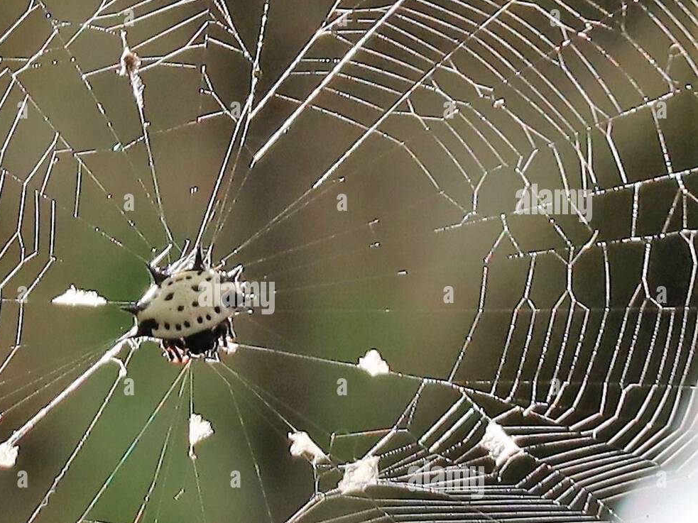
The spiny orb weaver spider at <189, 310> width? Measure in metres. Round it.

0.01 m.

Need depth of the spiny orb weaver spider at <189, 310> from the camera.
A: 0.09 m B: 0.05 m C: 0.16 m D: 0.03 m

A

